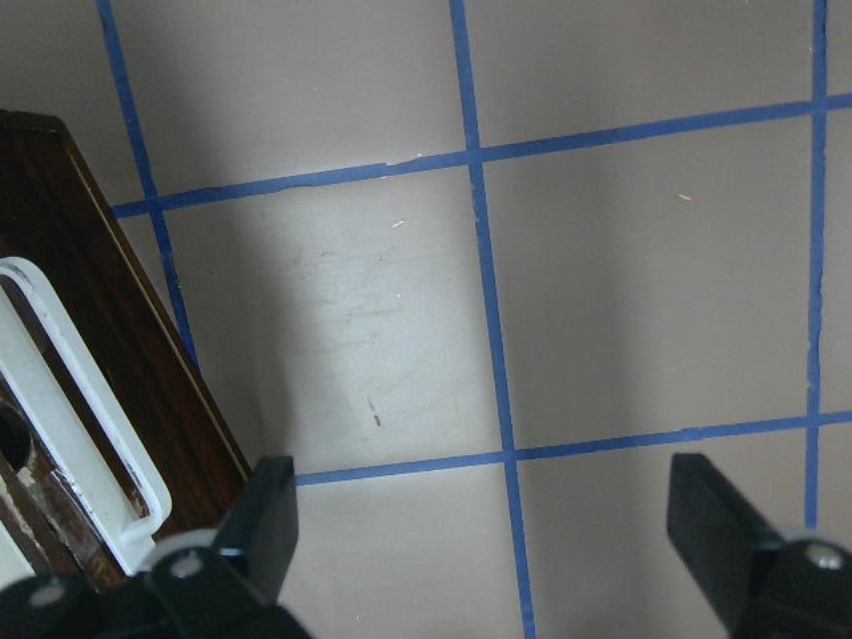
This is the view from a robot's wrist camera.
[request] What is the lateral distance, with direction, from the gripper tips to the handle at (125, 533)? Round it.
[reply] Left 18 cm.
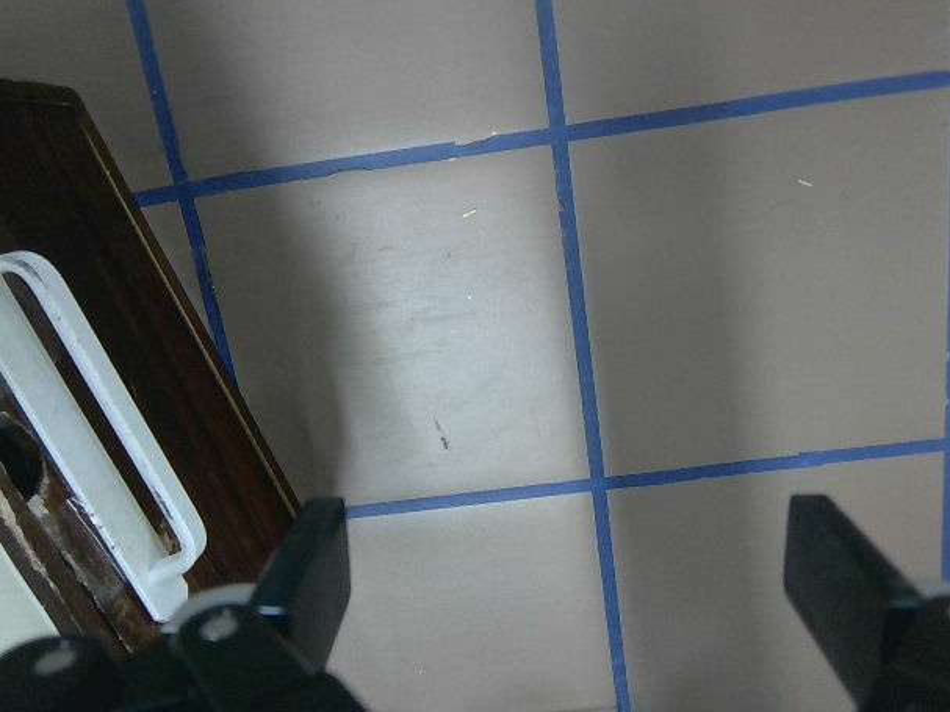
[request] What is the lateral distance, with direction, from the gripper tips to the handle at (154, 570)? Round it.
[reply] Left 18 cm.
